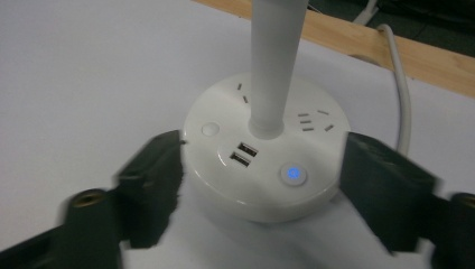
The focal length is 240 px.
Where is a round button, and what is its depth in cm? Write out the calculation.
Position in the image: (292, 170)
Opposite edges: (281, 174), (306, 174)
Size in pixels = 306 − 281 = 25 px
True size ≈ 1.5 cm
Depth = focal length × true size / size in pixels = 240 × 1.5 / 25 = 14.4 cm
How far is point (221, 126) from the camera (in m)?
0.169
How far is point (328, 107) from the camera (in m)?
0.177
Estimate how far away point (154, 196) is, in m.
0.070
